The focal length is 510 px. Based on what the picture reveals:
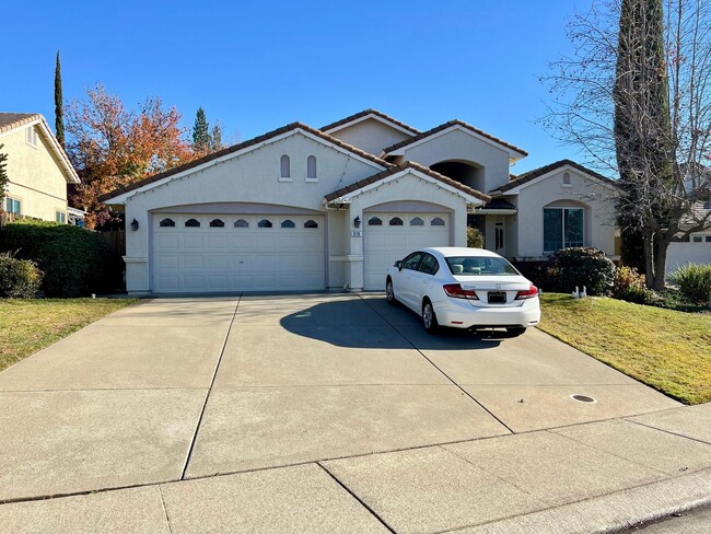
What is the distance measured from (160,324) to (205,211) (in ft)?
19.5

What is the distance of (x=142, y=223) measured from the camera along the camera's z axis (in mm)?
14211

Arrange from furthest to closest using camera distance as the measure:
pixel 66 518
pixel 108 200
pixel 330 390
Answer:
pixel 108 200
pixel 330 390
pixel 66 518

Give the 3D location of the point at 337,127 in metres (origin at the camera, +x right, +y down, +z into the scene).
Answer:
(-0.73, -5.62, 20.45)

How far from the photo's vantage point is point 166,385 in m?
5.97

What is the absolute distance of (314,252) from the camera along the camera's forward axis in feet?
50.9

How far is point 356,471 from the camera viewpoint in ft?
13.3

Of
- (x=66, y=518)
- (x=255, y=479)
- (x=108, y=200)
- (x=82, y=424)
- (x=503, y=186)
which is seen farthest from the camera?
(x=503, y=186)

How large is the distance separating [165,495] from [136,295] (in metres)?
11.4

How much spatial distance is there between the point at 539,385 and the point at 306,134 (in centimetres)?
1062

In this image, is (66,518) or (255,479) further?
(255,479)

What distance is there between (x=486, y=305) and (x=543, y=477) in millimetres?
4481

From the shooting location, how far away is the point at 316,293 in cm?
1413

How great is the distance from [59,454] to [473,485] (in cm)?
332

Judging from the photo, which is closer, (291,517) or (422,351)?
(291,517)

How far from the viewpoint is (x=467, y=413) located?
5551 mm

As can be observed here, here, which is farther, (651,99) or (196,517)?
(651,99)

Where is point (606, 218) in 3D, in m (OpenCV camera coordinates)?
(9.41, -1.83, 19.02)

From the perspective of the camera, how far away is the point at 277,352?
7.62 m

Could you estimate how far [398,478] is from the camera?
3947 mm

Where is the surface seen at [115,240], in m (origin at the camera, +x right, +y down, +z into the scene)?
(-7.57, -0.85, 16.00)

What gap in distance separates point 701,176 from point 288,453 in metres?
15.3

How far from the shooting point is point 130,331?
28.9ft
